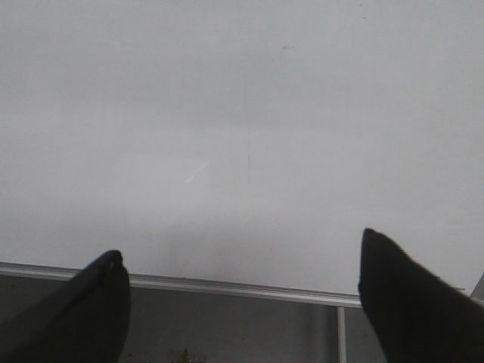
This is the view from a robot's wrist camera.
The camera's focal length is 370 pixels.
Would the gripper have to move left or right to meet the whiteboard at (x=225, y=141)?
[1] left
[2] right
1
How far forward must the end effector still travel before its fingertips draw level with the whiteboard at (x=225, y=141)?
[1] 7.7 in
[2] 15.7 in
1
